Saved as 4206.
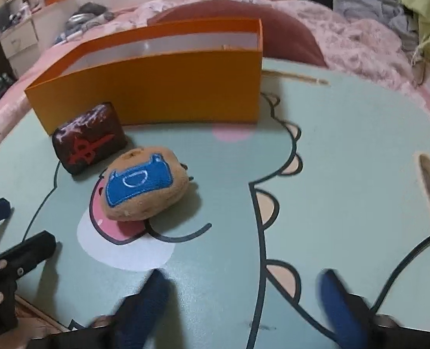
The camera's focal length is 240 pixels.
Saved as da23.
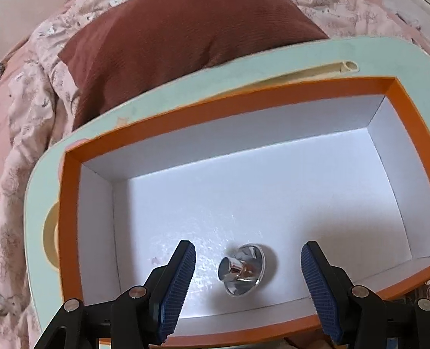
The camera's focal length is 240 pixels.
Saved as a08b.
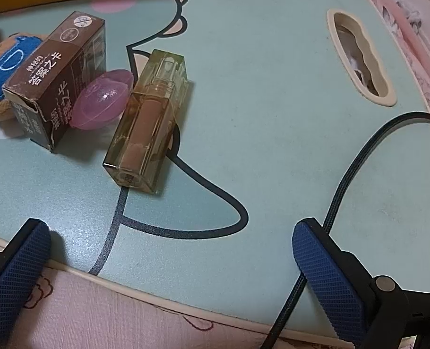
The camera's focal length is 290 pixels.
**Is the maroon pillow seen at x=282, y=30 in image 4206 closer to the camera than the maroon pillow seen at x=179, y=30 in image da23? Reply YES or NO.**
NO

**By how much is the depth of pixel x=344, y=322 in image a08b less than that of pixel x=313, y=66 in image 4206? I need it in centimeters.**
21.4 centimeters

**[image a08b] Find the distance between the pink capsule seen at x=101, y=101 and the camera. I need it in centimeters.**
11.2 centimeters

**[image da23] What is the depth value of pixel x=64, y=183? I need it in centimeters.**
14.4 centimeters

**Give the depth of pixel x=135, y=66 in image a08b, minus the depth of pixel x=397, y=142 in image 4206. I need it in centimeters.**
-2.9 centimeters

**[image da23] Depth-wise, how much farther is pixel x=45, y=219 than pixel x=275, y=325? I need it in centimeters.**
12.9 centimeters

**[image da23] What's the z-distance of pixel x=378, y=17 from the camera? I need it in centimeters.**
33.0 centimeters

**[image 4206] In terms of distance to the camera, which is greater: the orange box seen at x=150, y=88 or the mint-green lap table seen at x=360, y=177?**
The orange box

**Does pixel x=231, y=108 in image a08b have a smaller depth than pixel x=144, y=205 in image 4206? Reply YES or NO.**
NO

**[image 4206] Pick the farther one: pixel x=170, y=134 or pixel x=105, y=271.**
Pixel x=170, y=134

